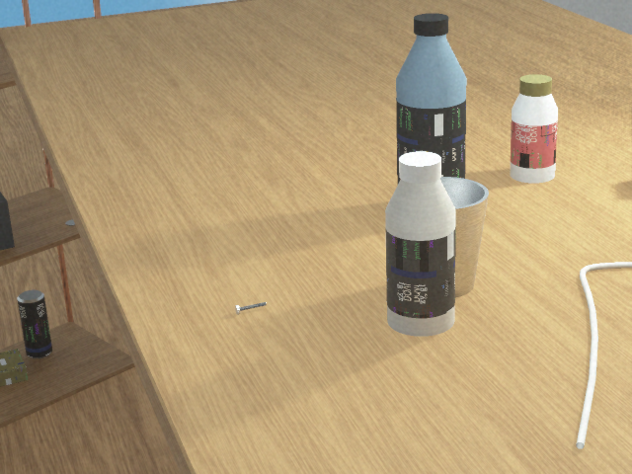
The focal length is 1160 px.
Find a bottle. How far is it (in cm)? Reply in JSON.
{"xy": [421, 249], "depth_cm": 82.5}
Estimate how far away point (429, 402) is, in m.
0.771
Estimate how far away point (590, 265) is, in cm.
94.0
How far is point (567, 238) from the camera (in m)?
1.001
